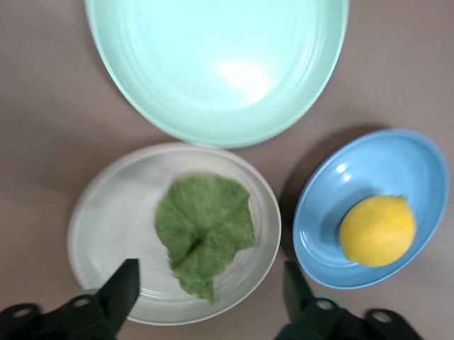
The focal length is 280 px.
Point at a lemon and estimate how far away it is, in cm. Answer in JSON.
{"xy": [377, 230], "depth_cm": 28.5}
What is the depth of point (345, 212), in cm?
32.3
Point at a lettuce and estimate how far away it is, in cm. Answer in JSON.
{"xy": [204, 230], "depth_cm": 26.8}
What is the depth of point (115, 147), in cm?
24.5
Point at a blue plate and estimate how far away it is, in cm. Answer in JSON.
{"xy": [369, 171], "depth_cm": 31.4}
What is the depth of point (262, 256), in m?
0.299
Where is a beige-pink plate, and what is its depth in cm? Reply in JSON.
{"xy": [106, 220], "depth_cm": 24.8}
